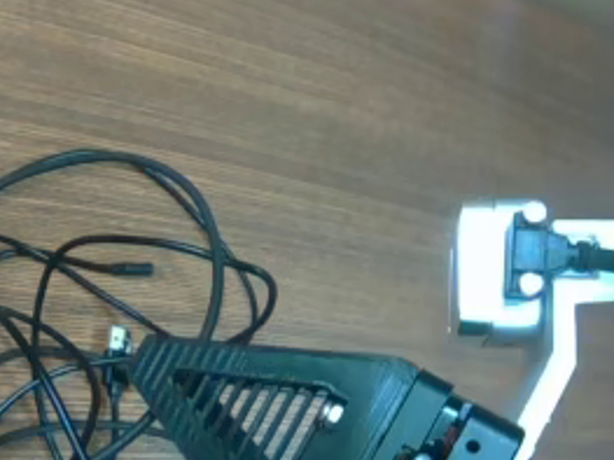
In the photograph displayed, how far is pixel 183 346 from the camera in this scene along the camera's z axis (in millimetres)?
222

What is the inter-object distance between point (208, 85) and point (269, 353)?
0.284 m

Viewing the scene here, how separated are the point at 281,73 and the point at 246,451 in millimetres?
339

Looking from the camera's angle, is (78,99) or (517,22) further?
(517,22)

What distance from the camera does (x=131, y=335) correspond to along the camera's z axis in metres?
0.369

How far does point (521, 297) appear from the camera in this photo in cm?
22.4

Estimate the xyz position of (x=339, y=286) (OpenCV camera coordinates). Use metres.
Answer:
(0.018, 0.034, 0.469)

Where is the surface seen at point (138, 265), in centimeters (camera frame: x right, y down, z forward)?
(-8.7, 1.8, 38.4)

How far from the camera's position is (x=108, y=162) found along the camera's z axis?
0.398 metres

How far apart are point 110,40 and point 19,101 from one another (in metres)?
0.074

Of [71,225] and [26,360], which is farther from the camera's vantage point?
[71,225]

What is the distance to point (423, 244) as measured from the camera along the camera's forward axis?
52.9cm

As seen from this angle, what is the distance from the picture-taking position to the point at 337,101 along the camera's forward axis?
529 millimetres

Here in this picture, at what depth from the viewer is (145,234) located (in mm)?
396

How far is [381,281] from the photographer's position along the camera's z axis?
1.617ft

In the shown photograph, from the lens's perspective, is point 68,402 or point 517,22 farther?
point 517,22

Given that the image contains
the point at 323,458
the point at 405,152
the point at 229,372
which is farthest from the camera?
the point at 405,152

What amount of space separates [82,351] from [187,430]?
0.155 m

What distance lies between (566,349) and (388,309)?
10.64 inches

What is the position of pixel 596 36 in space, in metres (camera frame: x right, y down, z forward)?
(0.259, -0.176, 0.786)

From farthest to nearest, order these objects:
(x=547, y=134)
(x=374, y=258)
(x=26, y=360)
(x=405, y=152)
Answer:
(x=547, y=134) → (x=405, y=152) → (x=374, y=258) → (x=26, y=360)

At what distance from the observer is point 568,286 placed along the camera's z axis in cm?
22.5

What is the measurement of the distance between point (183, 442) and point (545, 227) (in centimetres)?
11.8
